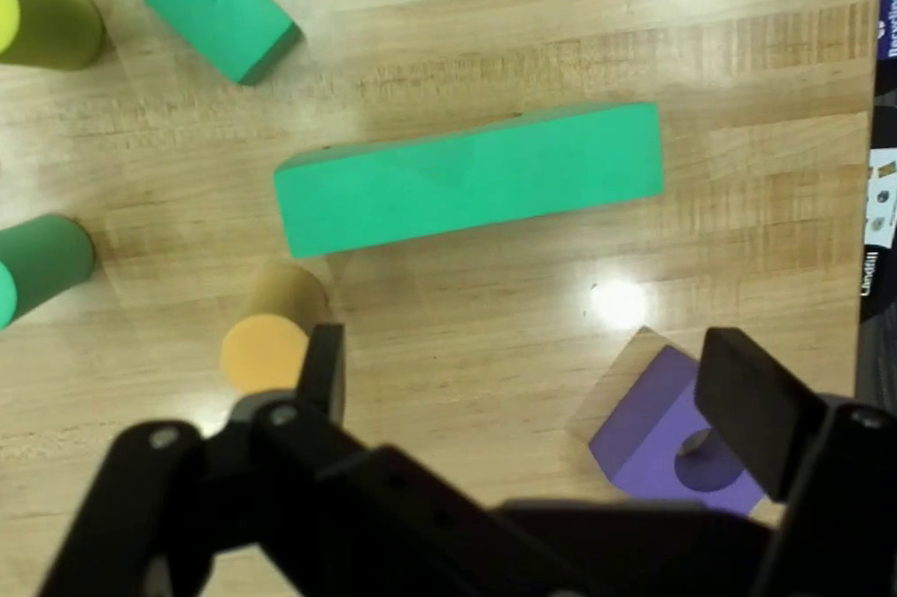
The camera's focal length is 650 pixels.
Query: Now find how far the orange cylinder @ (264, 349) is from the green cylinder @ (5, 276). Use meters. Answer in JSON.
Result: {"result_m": 0.106}
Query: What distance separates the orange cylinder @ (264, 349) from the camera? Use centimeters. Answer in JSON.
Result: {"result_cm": 26.3}
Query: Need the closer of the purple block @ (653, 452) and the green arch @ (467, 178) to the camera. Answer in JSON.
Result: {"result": "green arch"}
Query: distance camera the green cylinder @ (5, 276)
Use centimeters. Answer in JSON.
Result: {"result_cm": 25.8}
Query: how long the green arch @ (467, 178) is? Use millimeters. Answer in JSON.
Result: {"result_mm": 150}
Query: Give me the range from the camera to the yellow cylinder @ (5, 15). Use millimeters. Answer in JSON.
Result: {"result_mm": 234}
